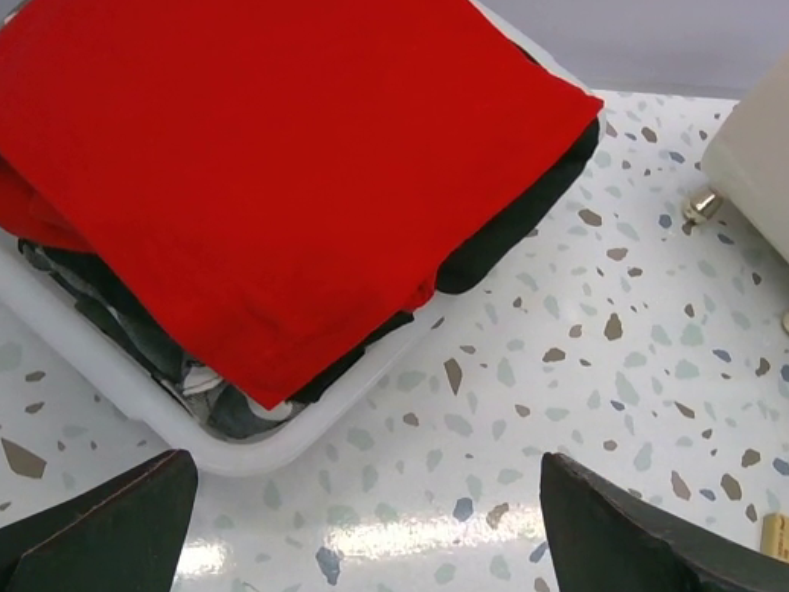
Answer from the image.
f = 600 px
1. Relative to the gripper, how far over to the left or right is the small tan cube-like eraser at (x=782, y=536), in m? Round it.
right 0.26
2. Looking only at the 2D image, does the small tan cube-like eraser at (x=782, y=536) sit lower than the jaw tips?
yes
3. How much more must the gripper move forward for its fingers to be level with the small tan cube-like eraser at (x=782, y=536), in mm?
93
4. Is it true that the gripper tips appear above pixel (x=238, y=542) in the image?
yes
